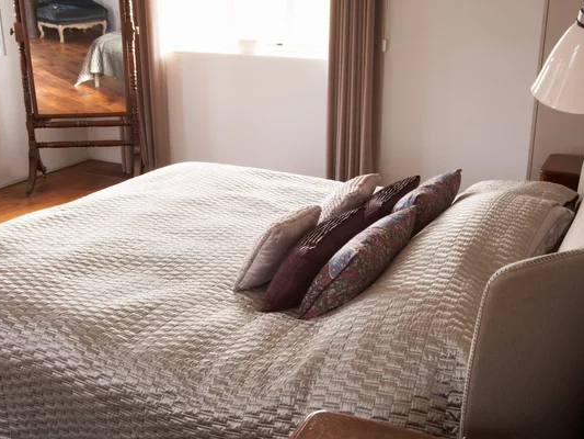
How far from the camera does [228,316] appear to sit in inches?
67.1

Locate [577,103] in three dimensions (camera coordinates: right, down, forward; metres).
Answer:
(0.61, -0.24, 1.45)

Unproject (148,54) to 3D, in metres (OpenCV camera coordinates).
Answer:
(-0.95, -1.09, 4.49)

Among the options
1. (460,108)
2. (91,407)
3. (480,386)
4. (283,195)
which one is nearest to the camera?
(480,386)

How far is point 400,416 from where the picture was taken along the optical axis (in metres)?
1.27

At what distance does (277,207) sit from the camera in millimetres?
2427

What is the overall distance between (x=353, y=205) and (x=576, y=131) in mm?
1386

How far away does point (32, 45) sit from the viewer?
13.5 feet

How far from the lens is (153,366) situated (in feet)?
4.95

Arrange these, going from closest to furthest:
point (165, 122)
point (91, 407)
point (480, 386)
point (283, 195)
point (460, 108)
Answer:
point (480, 386)
point (91, 407)
point (283, 195)
point (460, 108)
point (165, 122)

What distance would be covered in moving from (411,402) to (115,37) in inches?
142

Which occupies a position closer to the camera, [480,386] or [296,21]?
[480,386]

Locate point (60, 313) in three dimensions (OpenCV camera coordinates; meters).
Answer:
(-0.57, 0.23, 1.67)

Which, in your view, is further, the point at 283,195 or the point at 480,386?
the point at 283,195

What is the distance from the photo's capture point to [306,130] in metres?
4.26

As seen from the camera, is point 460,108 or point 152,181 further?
point 460,108

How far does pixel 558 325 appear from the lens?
115 cm

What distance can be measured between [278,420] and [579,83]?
3.07 ft

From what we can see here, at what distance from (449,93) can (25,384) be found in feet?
9.41

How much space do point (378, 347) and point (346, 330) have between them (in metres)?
0.11

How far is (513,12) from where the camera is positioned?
11.5ft

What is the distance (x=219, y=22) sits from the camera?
4.42 meters

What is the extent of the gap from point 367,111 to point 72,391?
2712 millimetres
